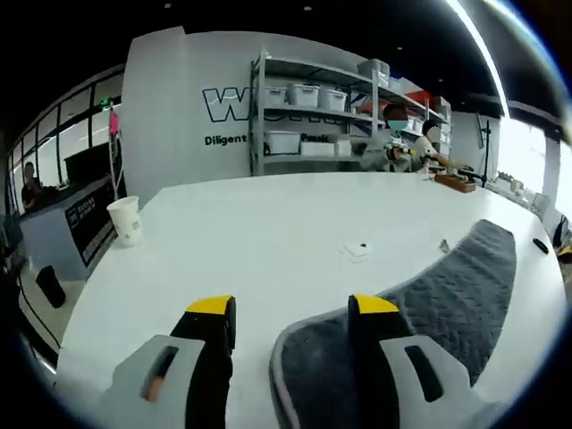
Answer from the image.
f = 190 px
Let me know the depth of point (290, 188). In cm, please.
63.6 centimeters
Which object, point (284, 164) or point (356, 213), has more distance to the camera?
point (284, 164)
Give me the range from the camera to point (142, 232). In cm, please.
32.4 centimeters
